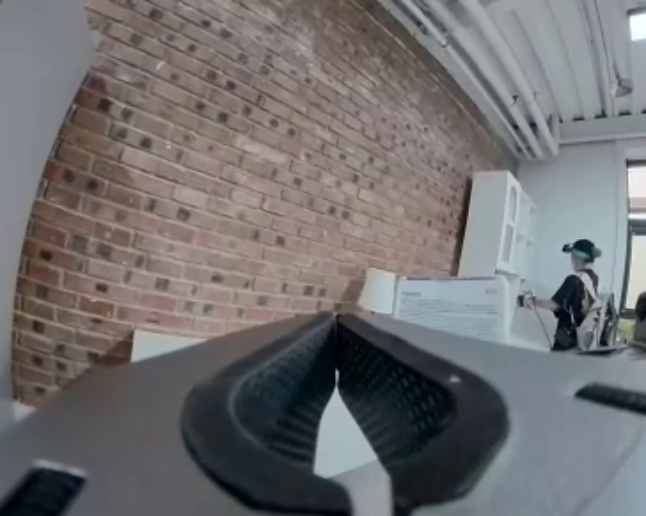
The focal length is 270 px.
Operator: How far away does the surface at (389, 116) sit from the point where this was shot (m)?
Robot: In camera coordinates, the surface at (389, 116) has a depth of 1.207 m.
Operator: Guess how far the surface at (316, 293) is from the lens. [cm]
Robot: From the lens, the surface at (316, 293) is about 116.7 cm away.
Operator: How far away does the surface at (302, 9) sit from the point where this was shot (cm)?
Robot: The surface at (302, 9) sits 80.8 cm from the camera.
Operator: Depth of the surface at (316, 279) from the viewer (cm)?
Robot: From where the picture was taken, the surface at (316, 279) is about 115.1 cm away.
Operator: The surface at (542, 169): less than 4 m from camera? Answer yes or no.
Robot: Yes
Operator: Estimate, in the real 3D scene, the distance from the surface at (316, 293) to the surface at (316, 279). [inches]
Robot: The distance separating the surface at (316, 293) and the surface at (316, 279) is roughly 2.5 in.
